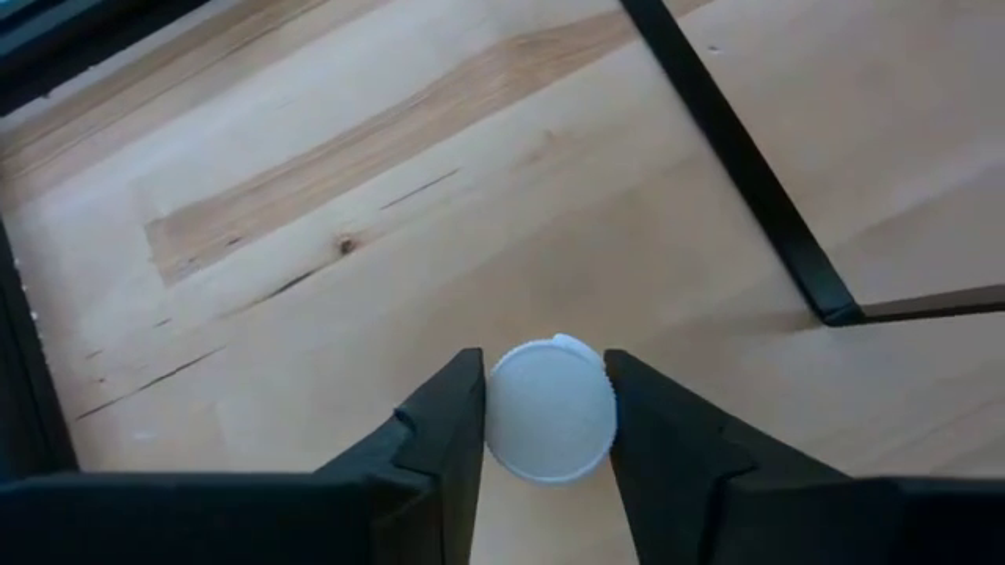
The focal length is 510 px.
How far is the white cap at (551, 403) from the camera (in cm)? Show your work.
True span: about 2.6 cm
Endpoints: (551, 339), (551, 484)
Apparent span = 484 - 339 = 145 px
Depth = focal length * true span / apparent span = 510 * 2.6 / 145 = 9.1 cm
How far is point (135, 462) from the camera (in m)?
0.167
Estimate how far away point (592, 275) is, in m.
0.157
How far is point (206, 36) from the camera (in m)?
0.185
